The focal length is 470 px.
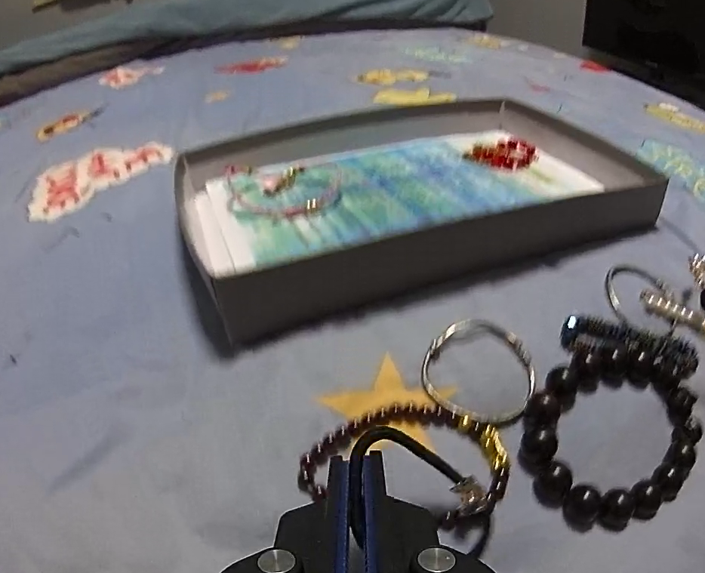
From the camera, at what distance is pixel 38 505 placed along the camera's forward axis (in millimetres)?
128

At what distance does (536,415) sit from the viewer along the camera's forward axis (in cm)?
16.4

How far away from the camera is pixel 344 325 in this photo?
204mm

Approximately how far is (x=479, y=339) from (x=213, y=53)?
1003 millimetres

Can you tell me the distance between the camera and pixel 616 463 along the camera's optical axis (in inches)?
6.06

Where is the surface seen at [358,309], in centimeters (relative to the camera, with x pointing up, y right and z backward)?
(-1.0, 0.3, -21.1)

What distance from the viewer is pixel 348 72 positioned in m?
0.68

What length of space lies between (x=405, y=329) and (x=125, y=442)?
0.13 meters

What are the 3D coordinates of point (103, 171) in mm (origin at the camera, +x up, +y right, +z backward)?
(118, -237, -395)

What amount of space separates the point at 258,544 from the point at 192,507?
2.7cm

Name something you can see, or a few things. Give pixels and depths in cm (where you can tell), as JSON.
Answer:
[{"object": "blue beaded bracelet", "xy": [630, 337]}, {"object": "large black bead bracelet", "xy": [611, 432]}, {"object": "dark monitor", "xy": [672, 20], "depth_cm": 112.4}, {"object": "dark red bead bracelet", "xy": [396, 424]}, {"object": "silver bangle", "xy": [477, 371]}, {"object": "black hair tie", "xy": [419, 454]}]

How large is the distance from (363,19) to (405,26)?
0.408 feet

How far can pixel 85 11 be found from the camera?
166.0 centimetres

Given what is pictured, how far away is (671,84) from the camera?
1234mm

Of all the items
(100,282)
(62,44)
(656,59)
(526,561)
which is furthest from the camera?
(656,59)

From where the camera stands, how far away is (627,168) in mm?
294

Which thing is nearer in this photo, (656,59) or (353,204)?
(353,204)

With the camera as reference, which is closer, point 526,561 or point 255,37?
point 526,561
